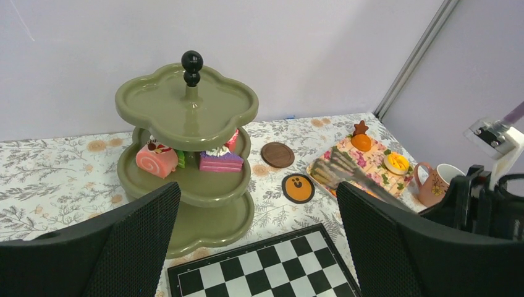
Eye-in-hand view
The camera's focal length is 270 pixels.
Operator: Which side of the photo is the pink pastry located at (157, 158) not on, right or left?
Robot: Right
Operator: If an object at the centre and the pink pastry were listed from left to right, would the pink pastry be listed after or before the centre object?
Robot: Before
